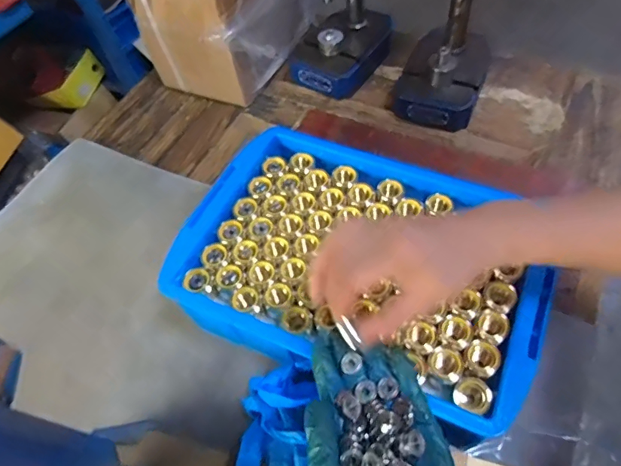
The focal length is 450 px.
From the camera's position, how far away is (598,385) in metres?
0.994

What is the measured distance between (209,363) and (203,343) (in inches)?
1.01

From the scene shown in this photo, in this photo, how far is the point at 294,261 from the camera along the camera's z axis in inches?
18.20

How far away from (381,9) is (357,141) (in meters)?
1.793

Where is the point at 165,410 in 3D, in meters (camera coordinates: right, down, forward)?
(-0.150, 0.185, 0.479)

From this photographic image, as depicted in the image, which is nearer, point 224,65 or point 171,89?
point 224,65

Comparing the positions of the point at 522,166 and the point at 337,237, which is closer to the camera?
the point at 337,237

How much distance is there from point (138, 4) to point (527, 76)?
61.3cm

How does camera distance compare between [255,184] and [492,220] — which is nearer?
[492,220]

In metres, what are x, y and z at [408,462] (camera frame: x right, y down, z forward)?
(0.061, 0.142, 0.275)

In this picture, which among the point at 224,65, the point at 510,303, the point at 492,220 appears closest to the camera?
the point at 492,220

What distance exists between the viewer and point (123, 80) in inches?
55.72

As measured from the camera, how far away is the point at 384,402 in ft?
1.018

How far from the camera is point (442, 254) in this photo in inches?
11.30

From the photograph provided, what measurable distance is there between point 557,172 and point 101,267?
62.3cm

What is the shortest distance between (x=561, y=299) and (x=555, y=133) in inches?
11.48

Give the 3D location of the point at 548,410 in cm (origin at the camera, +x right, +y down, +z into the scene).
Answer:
(23.3, 17.4, 42.7)

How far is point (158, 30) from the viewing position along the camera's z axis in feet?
2.262

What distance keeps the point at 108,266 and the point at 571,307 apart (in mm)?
566

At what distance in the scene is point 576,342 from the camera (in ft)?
1.554

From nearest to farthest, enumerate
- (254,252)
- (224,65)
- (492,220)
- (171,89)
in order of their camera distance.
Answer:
(492,220), (254,252), (224,65), (171,89)

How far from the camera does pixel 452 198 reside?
1.569ft

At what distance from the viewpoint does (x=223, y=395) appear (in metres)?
0.478
